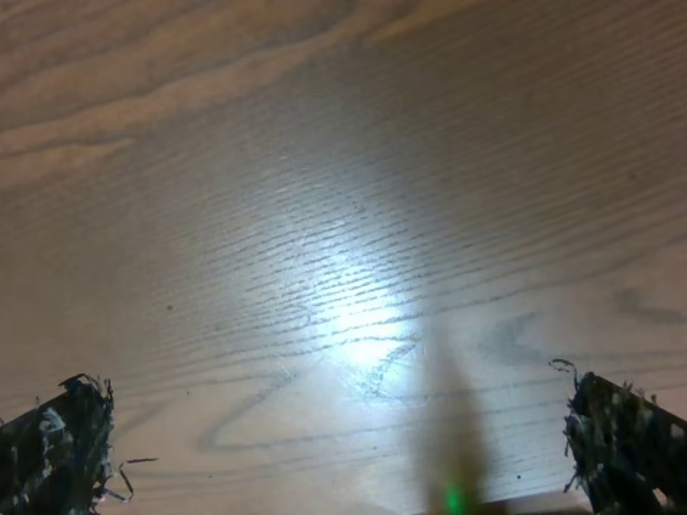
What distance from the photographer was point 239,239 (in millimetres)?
280

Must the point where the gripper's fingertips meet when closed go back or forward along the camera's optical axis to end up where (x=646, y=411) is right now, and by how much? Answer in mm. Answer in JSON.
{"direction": "back", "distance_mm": 18}

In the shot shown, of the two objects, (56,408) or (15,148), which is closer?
(56,408)

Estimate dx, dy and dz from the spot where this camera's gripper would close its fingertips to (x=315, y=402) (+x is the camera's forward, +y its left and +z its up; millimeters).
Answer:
(238, 17, -70)

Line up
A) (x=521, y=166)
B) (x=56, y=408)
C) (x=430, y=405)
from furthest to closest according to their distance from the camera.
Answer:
(x=430, y=405) > (x=521, y=166) > (x=56, y=408)

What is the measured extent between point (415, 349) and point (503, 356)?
5.7 centimetres

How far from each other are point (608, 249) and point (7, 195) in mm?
360

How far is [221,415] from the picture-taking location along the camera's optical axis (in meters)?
0.344

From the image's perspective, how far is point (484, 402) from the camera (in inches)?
12.78

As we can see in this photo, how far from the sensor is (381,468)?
35.9cm

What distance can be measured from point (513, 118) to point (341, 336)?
0.166 m

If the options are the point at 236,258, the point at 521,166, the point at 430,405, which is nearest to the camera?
the point at 521,166

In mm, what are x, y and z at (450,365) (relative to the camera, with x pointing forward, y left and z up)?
(313, -71, -72)

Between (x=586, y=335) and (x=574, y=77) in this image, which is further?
(x=586, y=335)

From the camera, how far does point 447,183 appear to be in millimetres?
259

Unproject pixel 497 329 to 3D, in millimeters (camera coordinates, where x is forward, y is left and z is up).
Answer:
(298, -98, -46)

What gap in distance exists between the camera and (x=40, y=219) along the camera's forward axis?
0.282 meters

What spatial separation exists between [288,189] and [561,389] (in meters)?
0.226

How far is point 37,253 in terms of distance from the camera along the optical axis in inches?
11.50

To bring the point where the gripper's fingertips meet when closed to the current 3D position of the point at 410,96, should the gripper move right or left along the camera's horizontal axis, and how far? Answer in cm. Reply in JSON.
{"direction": "right", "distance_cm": 3.8}

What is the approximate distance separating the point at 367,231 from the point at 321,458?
7.59 inches

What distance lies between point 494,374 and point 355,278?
11.7 centimetres

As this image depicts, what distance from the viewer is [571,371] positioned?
1.015ft

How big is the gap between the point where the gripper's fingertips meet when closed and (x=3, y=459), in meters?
0.055

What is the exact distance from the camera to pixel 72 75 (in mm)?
243

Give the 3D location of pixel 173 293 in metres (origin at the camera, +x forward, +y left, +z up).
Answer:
(0.300, 0.111, -0.024)

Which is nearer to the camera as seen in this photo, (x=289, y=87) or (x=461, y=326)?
(x=289, y=87)
